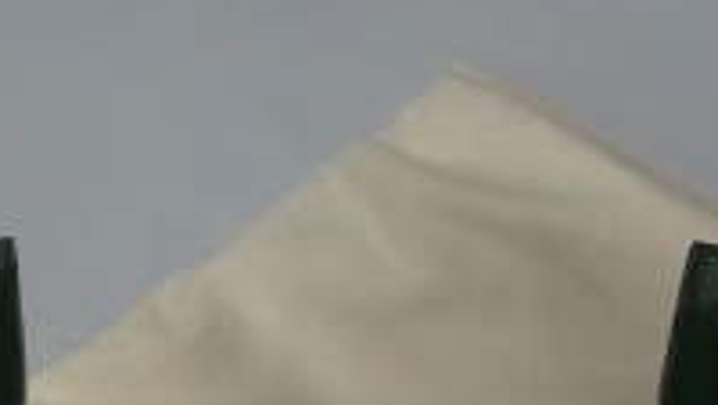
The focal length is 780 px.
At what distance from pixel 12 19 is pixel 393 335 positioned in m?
0.18

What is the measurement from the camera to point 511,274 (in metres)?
0.20

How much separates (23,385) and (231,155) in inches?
5.75

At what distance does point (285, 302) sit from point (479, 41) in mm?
108

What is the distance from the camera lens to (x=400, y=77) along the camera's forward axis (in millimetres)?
245

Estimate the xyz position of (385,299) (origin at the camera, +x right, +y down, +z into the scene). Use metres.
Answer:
(0.006, 0.025, 0.199)

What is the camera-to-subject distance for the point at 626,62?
24.3 centimetres

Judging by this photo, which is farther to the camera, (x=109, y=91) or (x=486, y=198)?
(x=109, y=91)

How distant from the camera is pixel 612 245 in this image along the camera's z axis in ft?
0.68

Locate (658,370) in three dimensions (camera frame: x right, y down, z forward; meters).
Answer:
(0.068, 0.039, 0.185)

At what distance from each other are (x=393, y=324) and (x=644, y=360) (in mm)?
58

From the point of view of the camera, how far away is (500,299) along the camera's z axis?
0.20 meters

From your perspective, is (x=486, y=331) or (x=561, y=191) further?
(x=561, y=191)

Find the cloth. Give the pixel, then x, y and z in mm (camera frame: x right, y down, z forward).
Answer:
[439,403], at (18, 47, 183)

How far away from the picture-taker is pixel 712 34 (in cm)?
24.8

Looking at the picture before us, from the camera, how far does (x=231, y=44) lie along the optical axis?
257 mm

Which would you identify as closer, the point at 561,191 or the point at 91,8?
the point at 561,191

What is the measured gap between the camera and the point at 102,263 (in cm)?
20.9
